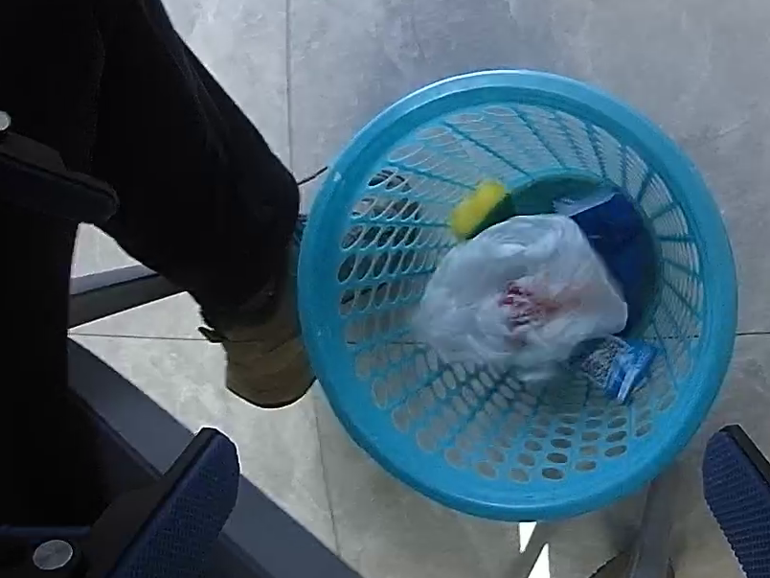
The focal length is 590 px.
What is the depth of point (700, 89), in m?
0.516
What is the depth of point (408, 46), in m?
0.606
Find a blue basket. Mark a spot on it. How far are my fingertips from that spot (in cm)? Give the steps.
Where the fingertips would meet: at (473, 439), depth ~ 12.9 cm
Blue basket: at (491, 446), depth ~ 41.3 cm
Ahead = object depth - fingertip depth = 41.3 - 12.9 = 28.4 cm
Right of the fingertips ~ 1.6 cm
Down from the fingertips ~ 8.5 cm
Straight-line distance = sqrt(ahead**2 + right**2 + down**2) = sqrt(28.4**2 + 1.6**2 + 8.5**2) = 29.7 cm
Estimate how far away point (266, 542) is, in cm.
18.9
